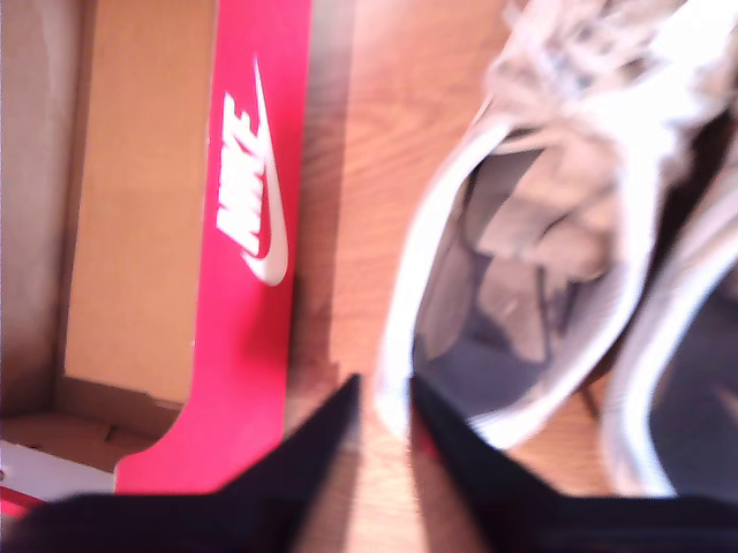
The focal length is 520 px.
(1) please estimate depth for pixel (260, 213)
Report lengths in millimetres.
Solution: Approximately 266 mm
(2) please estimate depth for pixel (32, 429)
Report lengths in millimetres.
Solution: Approximately 328 mm
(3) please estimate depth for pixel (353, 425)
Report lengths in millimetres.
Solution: Approximately 110 mm
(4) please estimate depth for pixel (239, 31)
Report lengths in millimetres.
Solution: Approximately 251 mm
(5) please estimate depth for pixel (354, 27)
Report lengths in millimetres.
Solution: Approximately 318 mm
